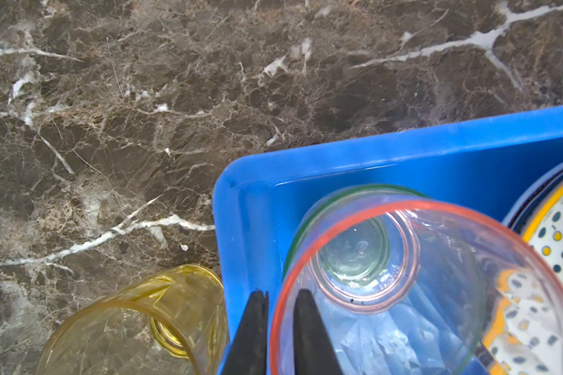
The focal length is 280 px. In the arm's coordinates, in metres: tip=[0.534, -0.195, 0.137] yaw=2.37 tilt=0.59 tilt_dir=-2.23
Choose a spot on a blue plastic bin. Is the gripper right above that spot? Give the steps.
Blue plastic bin: at (464, 150)
Going straight down, the gripper lands at: (276, 311)
Error right in the image ≈ 0.076 m
Error up in the image ≈ 0.052 m
Image right, in the arm's axes = (cos(yaw), sin(yaw)) = (cos(2.37), sin(2.37)) = (-0.717, 0.697)
Image up, in the arm's axes = (-sin(yaw), cos(yaw)) = (-0.697, -0.717)
Move = error right * image right + error up * image up = 0.076 * (-0.717, 0.697) + 0.052 * (-0.697, -0.717) = (-0.091, 0.016) m
New position = tip + move = (0.534, -0.195) + (-0.091, 0.016) = (0.443, -0.179) m
Distance to move = sqrt((-0.091)^2 + 0.016^2) = 0.092 m
Lined up (within 0.02 m)? 0.092 >= 0.02, so no
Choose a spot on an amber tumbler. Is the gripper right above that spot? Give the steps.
Amber tumbler: at (142, 344)
Going straight down, the gripper lands at: (276, 311)
Error right in the image ≈ -0.113 m
Error up in the image ≈ -0.074 m
Image right, in the arm's axes = (cos(yaw), sin(yaw)) = (cos(2.37), sin(2.37)) = (-0.717, 0.697)
Image up, in the arm's axes = (-sin(yaw), cos(yaw)) = (-0.697, -0.717)
Move = error right * image right + error up * image up = -0.113 * (-0.717, 0.697) + (-0.074) * (-0.697, -0.717) = (0.133, -0.026) m
New position = tip + move = (0.534, -0.195) + (0.133, -0.026) = (0.667, -0.221) m
Distance to move = sqrt(0.133^2 + (-0.026)^2) = 0.136 m
Lined up (within 0.02 m)? 0.136 >= 0.02, so no
